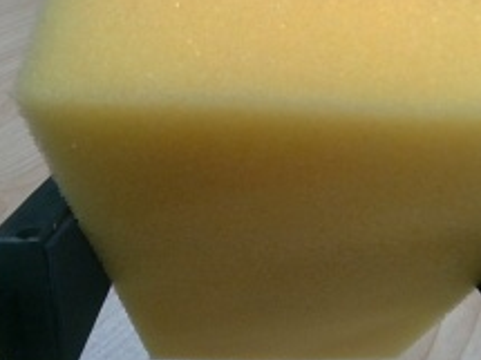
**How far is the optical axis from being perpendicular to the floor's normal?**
54 deg

